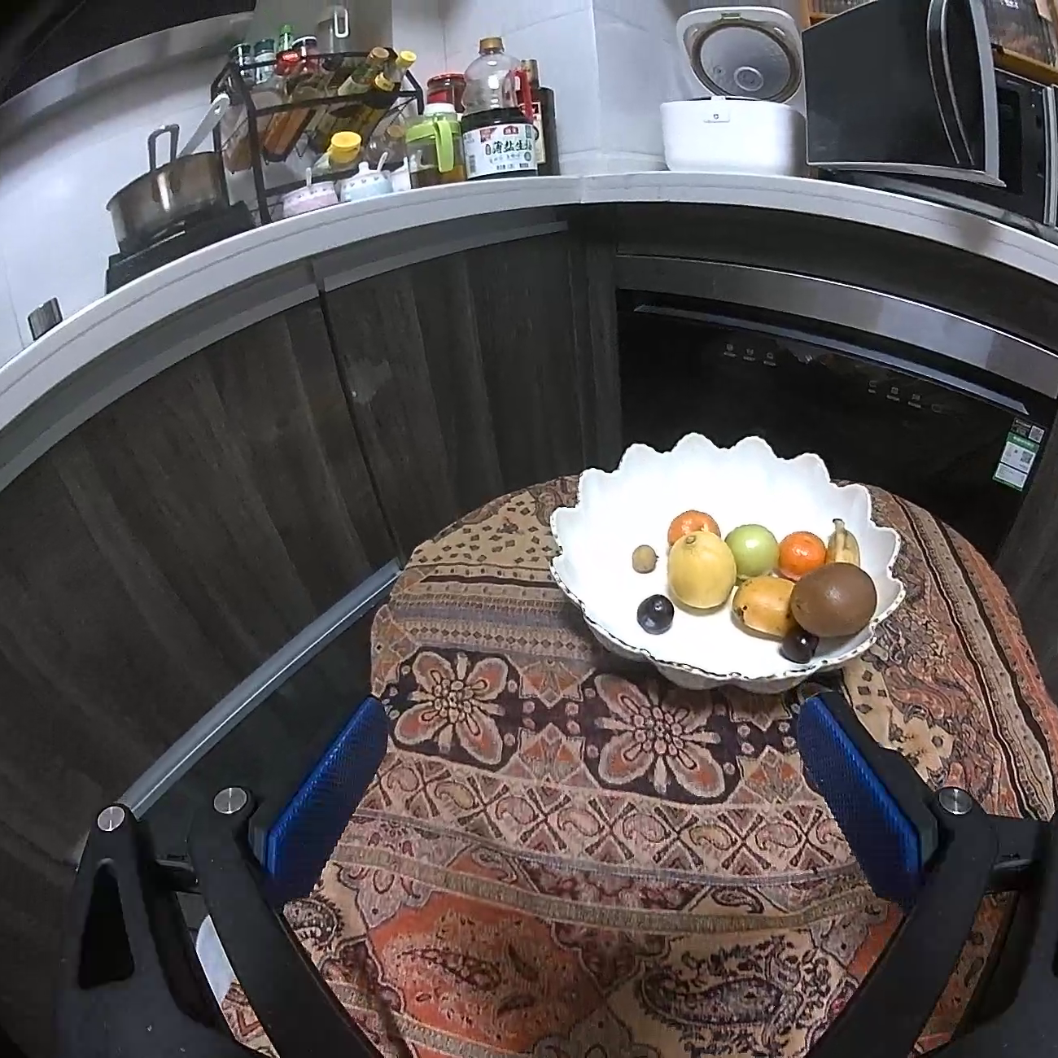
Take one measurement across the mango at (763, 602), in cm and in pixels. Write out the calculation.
Physical size ~ 4.4 cm
Opposite edges: (762, 634), (764, 576)
Apparent size = sqrt((764 - 762)**2 + (634 - 576)**2) = 58 px
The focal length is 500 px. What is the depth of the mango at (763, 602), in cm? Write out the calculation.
Depth = focal length * physical size / apparent size = 500 * 4.4 / 58 = 37.9 cm
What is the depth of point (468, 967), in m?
0.203
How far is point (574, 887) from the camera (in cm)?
24.4
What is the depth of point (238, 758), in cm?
42.5
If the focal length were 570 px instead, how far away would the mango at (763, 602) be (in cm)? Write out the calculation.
Depth = focal length * physical size / apparent size = 570 * 4.4 / 58 = 43.2 cm
